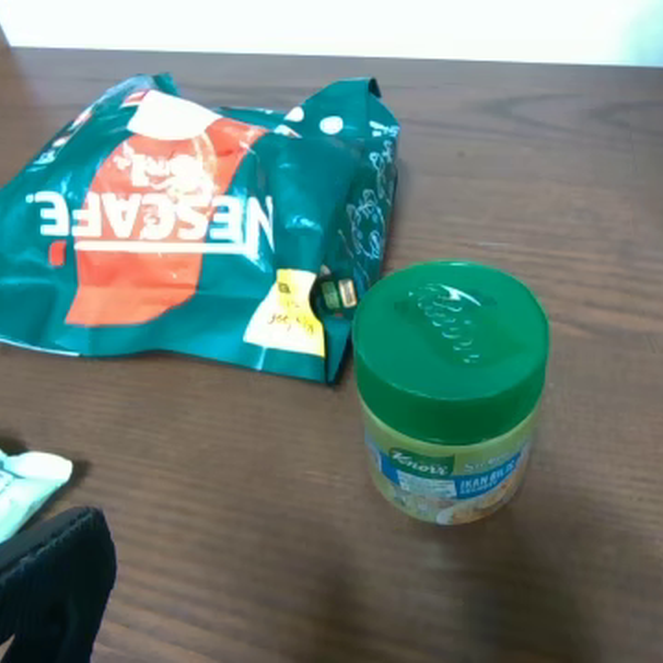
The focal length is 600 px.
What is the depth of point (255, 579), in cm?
22.4
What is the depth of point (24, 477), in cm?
23.9
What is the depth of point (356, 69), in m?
0.56
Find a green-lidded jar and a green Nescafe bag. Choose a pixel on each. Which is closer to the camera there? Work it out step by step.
Green-lidded jar: at (450, 323), depth ≈ 19.9 cm
Green Nescafe bag: at (179, 236), depth ≈ 29.1 cm
Comparison: 19.9 < 29.1
Answer: green-lidded jar
